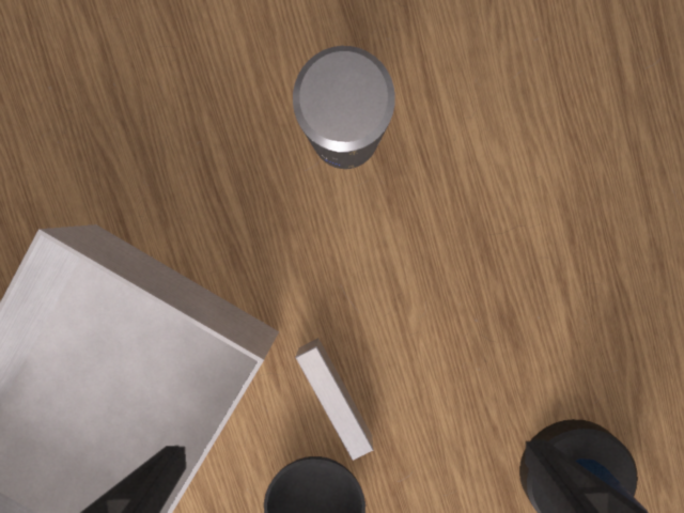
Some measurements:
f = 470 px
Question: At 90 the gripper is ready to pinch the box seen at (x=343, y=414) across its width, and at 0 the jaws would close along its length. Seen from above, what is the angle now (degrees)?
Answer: 63

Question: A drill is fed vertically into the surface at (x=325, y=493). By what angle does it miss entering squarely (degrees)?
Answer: 0

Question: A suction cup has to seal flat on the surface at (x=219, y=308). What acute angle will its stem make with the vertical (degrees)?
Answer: 90

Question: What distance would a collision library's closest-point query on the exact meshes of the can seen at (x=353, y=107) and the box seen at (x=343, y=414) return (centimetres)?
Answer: 14

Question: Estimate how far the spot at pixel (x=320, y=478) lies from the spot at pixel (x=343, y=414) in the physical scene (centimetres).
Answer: 7

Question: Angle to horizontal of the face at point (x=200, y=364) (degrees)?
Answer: 0

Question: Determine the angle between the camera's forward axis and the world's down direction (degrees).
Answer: 6

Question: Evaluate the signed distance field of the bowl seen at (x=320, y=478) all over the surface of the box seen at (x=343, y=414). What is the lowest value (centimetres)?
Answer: 1

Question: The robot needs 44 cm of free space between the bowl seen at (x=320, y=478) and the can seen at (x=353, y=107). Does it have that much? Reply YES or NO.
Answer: NO

